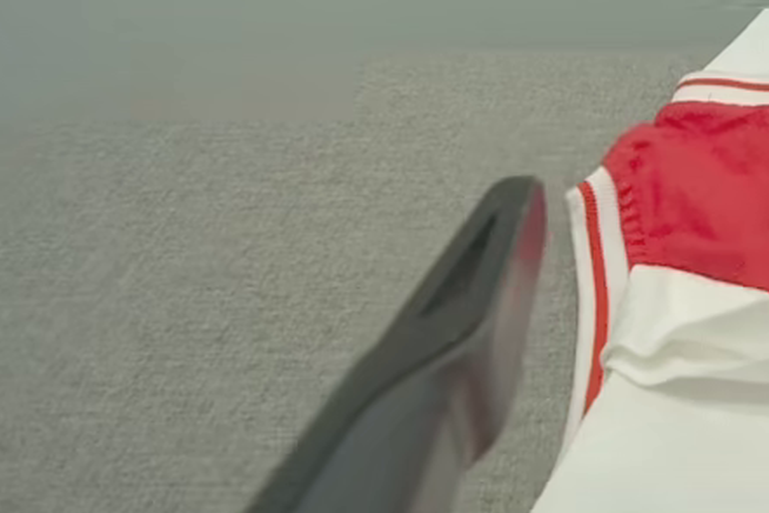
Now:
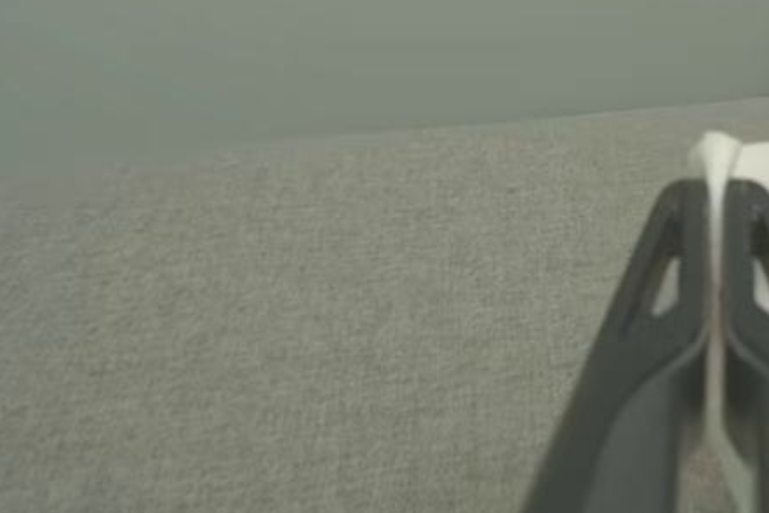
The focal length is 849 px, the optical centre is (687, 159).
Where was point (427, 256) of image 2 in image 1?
[560, 87]
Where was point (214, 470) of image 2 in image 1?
[409, 170]
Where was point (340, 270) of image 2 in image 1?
[502, 91]
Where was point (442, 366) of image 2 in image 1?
[558, 135]
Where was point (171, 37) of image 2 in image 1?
[407, 38]
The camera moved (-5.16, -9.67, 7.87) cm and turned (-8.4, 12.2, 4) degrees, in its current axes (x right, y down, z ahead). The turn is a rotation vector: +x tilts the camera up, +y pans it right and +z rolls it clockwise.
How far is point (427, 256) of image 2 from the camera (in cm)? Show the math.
In image 1: (560, 87)
Lens distortion: small
With the camera's turn undone = (560, 87) rotated by (8.4, -12.2, -4) degrees = (351, -33)
Parallax in y = -33 - 256 = -289 px
Pixels from centre = -33 - 159 = -192 px
Depth = (focal length * move down - pixels from centre * move ahead) / parallax = (849 * (-9.67) - (-192) * 7.87) / (-289) = (-8209.83 - (-1511.04)) / (-289) = -6698.79 / (-289) = 23.2 cm
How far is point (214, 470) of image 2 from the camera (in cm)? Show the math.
In image 1: (409, 170)
Lens distortion: too large to triangulate
Depth by eye: about 18.3 cm
